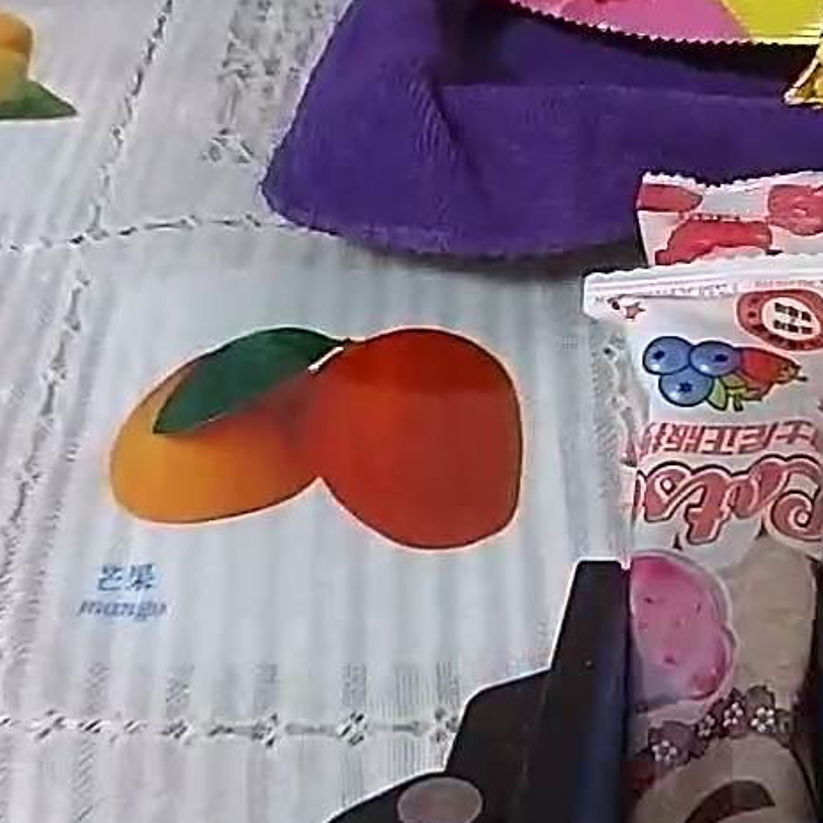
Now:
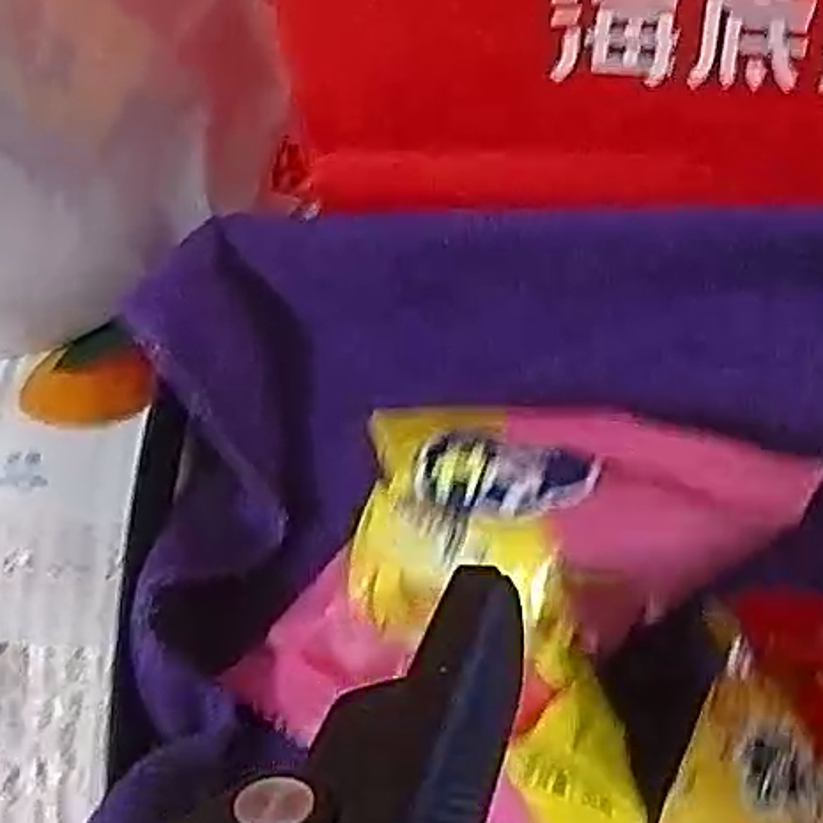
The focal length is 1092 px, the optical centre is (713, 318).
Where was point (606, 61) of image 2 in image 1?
out of view
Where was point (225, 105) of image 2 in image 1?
out of view
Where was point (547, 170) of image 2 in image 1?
out of view
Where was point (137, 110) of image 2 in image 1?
out of view
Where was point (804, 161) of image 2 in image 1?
out of view
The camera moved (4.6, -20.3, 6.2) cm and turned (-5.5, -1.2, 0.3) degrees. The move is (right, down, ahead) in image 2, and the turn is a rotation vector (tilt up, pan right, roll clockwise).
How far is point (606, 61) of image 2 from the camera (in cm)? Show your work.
Match in image 1: out of view, so can't triangulate
Depth by eye ≈ 25.9 cm
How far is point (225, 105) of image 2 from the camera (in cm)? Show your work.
Match in image 1: out of view, so can't triangulate
Depth by eye ≈ 28.6 cm
